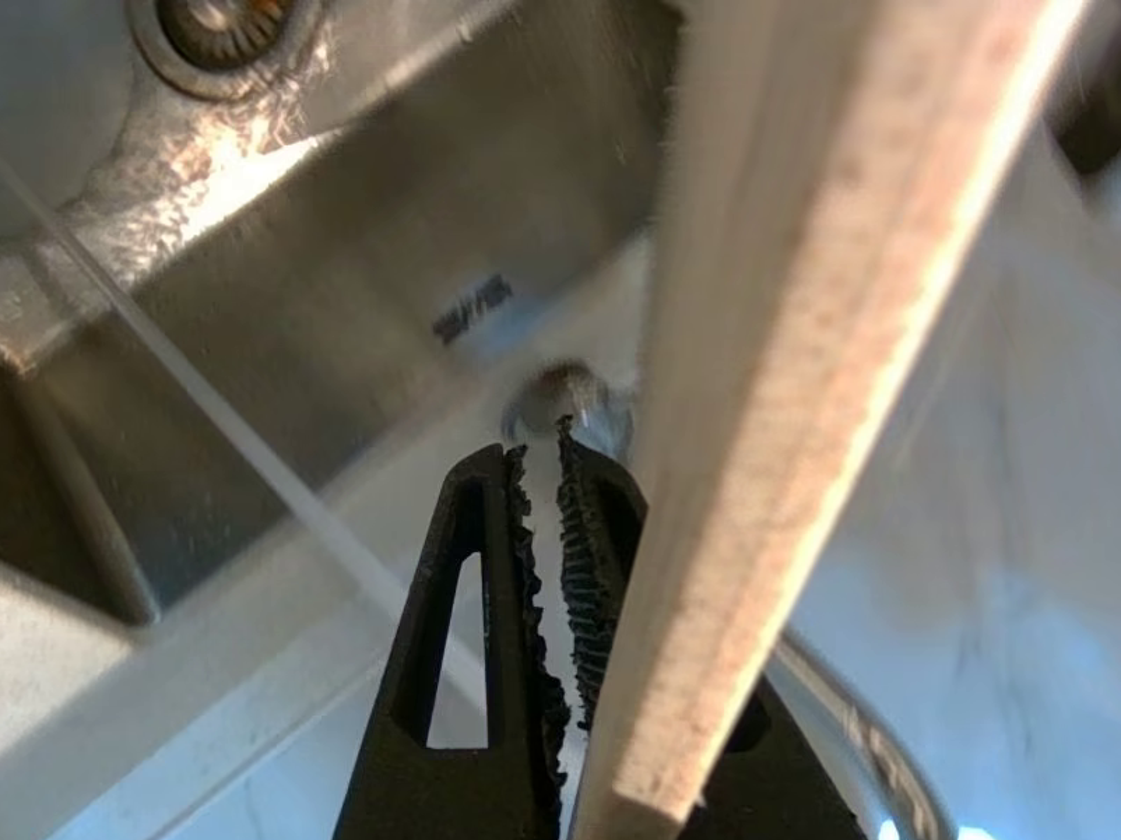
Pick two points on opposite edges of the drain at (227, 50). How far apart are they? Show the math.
True span ≈ 9.2 cm
Edges: (141, 50), (301, 50)
Span in the image = 301 - 141 = 160 px
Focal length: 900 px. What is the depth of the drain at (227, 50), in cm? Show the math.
Depth = focal length * true span / span in the image = 900 * 9.2 / 160 = 51.8 cm
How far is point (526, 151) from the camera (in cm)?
54.3
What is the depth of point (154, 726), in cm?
52.9
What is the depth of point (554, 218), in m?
0.525
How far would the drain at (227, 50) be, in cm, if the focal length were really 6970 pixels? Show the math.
Depth = focal length * true span / span in the image = 6970 * 9.2 / 160 = 400.8 cm
